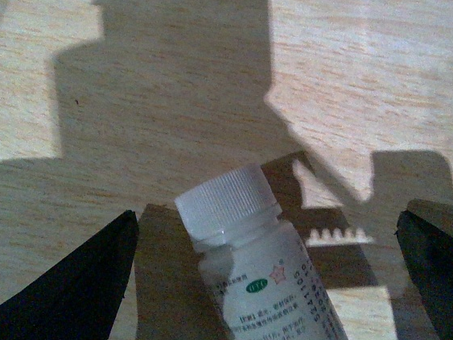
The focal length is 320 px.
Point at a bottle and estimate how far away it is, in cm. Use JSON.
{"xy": [261, 278], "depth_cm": 7.3}
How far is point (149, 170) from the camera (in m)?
0.105
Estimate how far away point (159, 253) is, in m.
0.100
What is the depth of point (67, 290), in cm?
6.7
